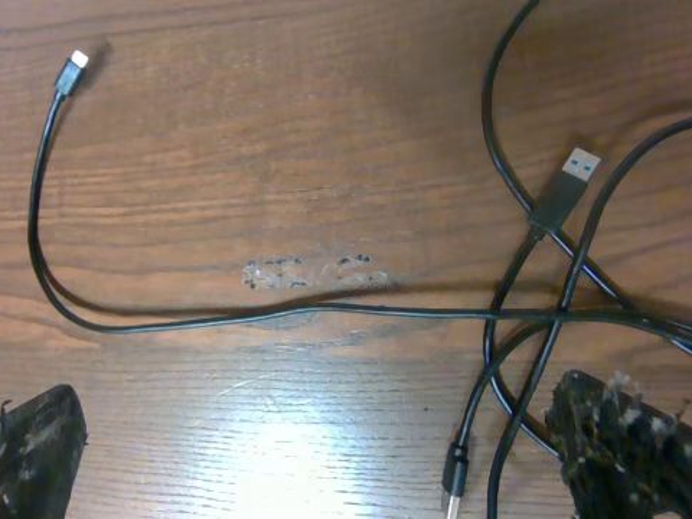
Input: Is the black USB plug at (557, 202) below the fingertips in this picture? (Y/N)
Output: N.
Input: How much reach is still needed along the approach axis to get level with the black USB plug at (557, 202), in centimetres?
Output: Approximately 14.8 cm.
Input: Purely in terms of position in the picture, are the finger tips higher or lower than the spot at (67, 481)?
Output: Higher.
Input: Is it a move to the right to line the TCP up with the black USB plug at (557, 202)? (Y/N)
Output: Y.
